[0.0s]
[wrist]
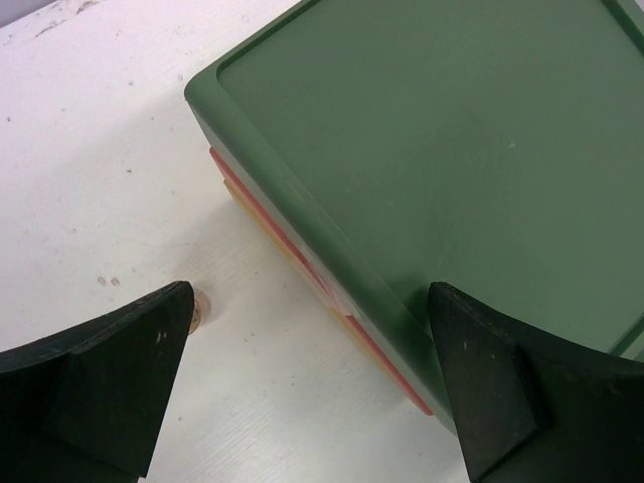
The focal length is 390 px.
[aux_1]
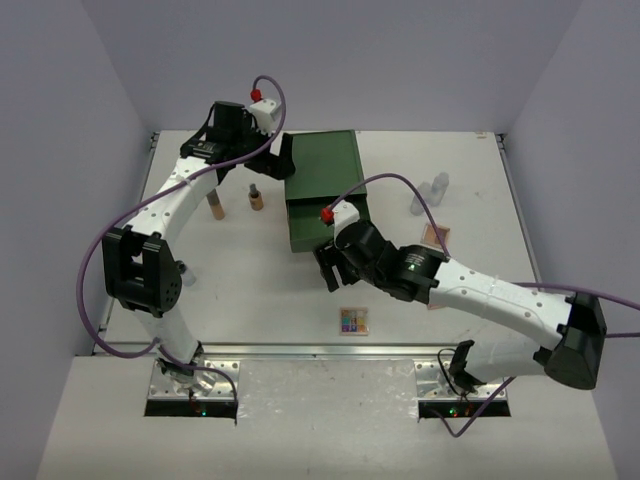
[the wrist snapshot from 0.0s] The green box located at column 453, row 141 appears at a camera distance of 0.16m.
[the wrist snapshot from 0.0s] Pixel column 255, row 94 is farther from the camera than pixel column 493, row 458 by 0.05m.
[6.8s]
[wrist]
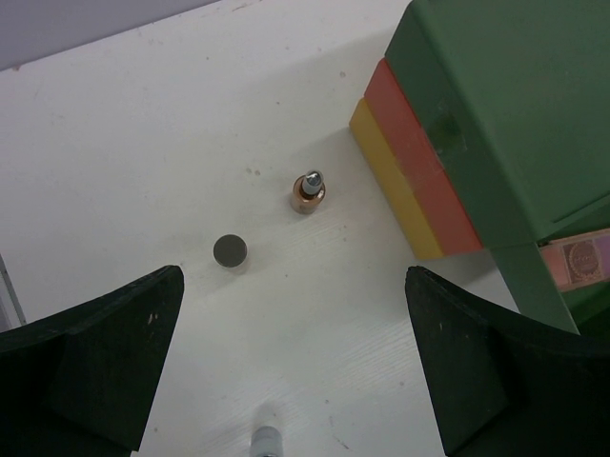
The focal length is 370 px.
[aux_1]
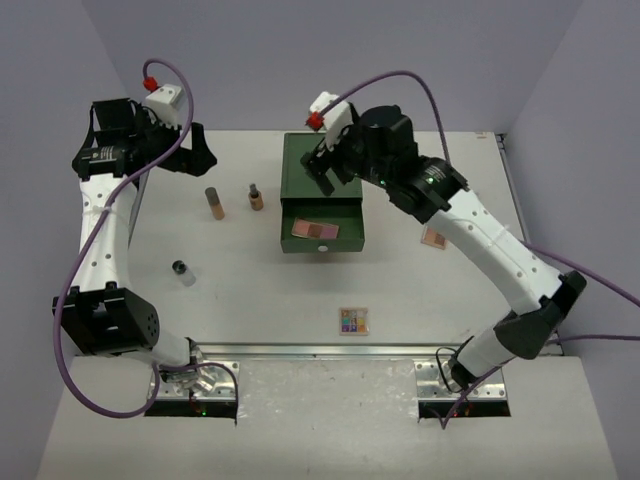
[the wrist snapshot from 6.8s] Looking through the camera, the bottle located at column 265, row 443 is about 0.38m away.
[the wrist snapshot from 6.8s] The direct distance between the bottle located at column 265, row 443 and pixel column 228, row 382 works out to 0.08m.
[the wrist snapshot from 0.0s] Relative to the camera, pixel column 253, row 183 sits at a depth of 0.15m.
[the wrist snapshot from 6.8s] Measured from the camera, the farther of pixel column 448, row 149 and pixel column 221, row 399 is pixel column 221, row 399.
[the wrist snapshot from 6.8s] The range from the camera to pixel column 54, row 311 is 0.42m.
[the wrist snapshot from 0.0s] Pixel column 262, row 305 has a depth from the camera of 0.36m.
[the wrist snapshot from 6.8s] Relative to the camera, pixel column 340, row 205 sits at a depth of 0.47m.
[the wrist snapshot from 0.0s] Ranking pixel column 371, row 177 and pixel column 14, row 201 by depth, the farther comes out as pixel column 14, row 201.
